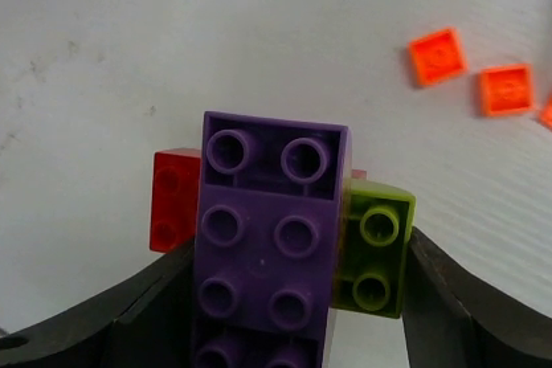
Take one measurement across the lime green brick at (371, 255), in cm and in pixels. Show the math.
True span ≈ 3.1 cm
Edge pixels: (364, 313), (381, 184)
Span in the image = √((381 - 364)² + (313 - 184)²) = 130 px
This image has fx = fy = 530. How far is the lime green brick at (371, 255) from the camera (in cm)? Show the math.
Distance = focal length · true span / span in the image = 530 · 3.1 / 130 = 12.6 cm
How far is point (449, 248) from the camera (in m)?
0.187
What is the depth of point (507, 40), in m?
0.179
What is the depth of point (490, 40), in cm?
18.0
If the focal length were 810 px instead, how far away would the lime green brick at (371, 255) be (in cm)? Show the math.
Distance = focal length · true span / span in the image = 810 · 3.1 / 130 = 19.3 cm
